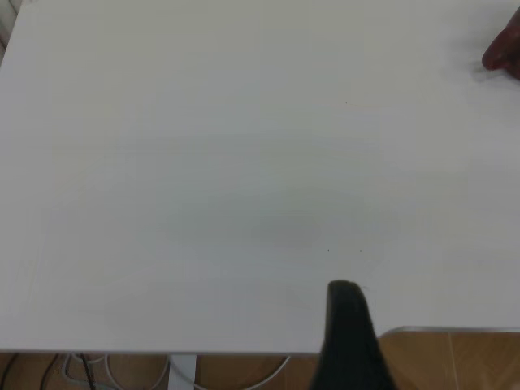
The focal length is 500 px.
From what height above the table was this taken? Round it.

45 cm.

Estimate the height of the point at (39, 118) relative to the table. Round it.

0 cm.

